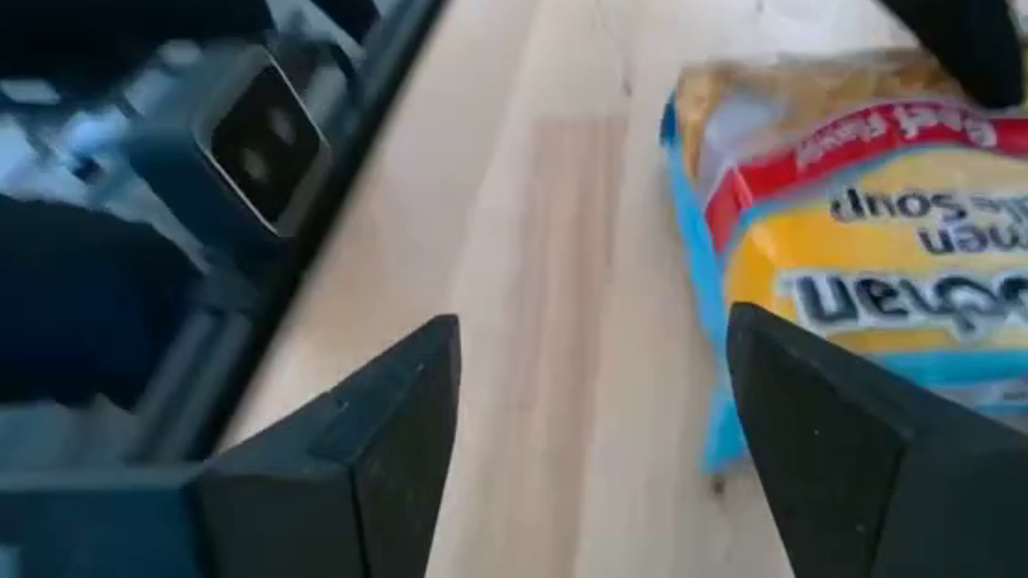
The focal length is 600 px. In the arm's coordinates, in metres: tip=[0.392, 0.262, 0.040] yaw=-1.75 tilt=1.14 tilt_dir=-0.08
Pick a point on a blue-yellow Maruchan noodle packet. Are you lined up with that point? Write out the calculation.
Blue-yellow Maruchan noodle packet: pixel (902, 215)
Where the gripper would land if lowered straight down: (604, 439)
Error right in the picture ~ 0.071 m
Error up in the picture ~ 0.033 m
Picture right, in the arm's axes = (cos(yaw), sin(yaw)) = (cos(-1.75), sin(-1.75)) = (-0.178, -0.984)
Picture up, in the arm's axes = (-sin(yaw), cos(yaw)) = (0.984, -0.178)
Move = error right * picture right + error up * picture up = 0.071 * (-0.178, -0.984) + 0.033 * (0.984, -0.178) = (0.020, -0.076) m
Target = tip + move = (0.392, 0.262) + (0.020, -0.076) = (0.412, 0.186) m
Length of the move = sqrt(0.020**2 + (-0.076)**2) = 0.079 m
Lined up (within 0.02 m)? 0.079 >= 0.02, so no
